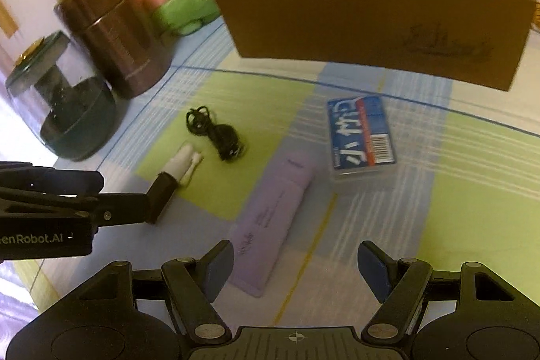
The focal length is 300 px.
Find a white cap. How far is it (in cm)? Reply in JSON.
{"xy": [175, 175], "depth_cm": 26.5}
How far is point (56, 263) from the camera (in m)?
0.257
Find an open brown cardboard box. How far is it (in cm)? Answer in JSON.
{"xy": [375, 21], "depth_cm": 25.3}
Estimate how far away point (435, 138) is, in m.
0.246
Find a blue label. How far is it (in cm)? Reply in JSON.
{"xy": [360, 136], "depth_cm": 22.5}
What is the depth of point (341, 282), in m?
0.198
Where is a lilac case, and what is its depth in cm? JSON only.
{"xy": [273, 218], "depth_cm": 21.4}
